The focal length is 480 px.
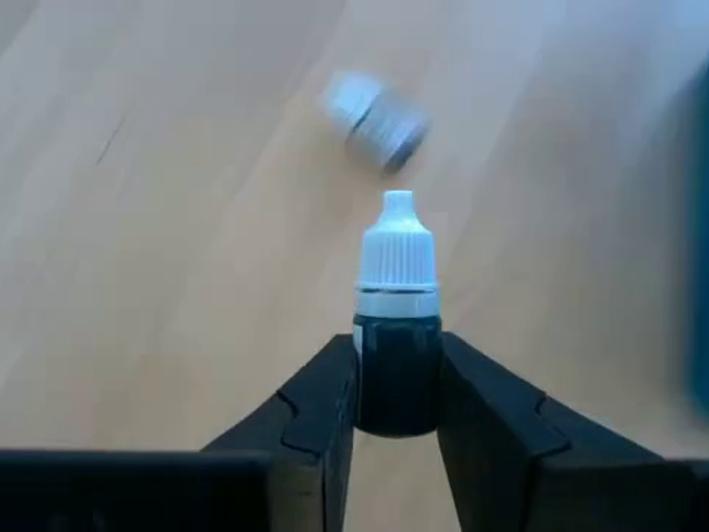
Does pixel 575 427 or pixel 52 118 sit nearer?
pixel 575 427

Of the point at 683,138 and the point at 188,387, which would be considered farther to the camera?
the point at 683,138

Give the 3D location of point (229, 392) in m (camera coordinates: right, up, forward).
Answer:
(-0.051, -0.051, 0.191)

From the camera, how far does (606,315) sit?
0.207 m

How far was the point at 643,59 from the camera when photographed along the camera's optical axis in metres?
0.241

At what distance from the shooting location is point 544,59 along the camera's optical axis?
239 mm

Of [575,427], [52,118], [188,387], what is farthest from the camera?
[52,118]

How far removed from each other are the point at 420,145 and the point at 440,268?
0.193ft

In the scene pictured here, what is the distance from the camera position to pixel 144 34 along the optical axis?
233mm

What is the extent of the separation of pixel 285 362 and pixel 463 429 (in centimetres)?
12.5

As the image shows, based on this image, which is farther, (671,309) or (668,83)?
(668,83)

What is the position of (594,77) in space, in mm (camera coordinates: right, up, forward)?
(117, 92, 238)

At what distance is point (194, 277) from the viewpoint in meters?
0.202

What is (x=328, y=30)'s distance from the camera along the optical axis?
0.238 metres

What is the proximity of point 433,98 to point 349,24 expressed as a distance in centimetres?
5.8

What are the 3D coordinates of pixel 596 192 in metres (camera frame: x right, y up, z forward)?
(0.109, 0.033, 0.222)

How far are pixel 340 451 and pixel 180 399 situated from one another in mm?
136

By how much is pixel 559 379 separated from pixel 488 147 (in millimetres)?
107

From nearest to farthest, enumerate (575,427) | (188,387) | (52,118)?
(575,427)
(188,387)
(52,118)

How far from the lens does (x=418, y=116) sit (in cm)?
22.8

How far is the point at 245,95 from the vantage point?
8.91 inches

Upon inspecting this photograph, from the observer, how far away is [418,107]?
229 millimetres

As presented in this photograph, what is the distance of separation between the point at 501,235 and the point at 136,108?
0.179 meters
